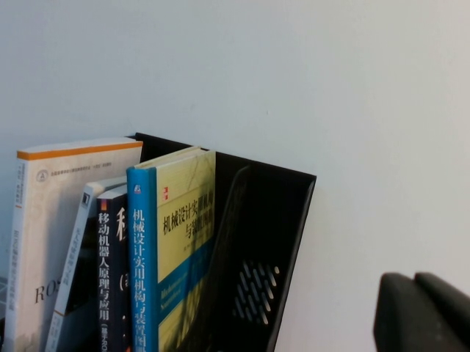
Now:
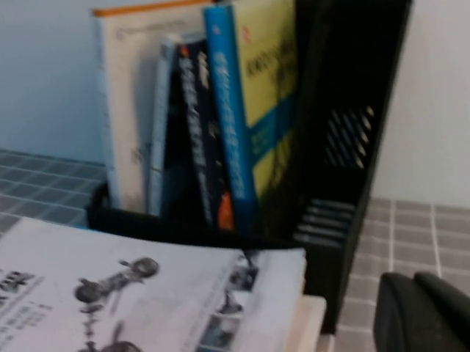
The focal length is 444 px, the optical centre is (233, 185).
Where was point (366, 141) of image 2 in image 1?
[272, 298]
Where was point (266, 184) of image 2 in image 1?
[171, 340]
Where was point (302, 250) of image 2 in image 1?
out of view
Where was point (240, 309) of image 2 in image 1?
out of view
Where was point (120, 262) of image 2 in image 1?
out of view
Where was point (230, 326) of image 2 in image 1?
out of view
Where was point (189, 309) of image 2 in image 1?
out of view
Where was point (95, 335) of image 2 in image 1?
out of view
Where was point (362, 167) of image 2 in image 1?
[267, 323]
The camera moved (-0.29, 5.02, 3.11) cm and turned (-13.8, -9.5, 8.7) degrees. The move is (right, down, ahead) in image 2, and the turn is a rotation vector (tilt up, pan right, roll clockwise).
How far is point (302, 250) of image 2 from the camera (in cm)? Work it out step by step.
Same point in image 1: out of view, so can't triangulate
Estimated depth ≈ 34.7 cm
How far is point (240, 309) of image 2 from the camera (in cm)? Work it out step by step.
Same point in image 1: out of view, so can't triangulate
Estimated depth ≈ 30.9 cm
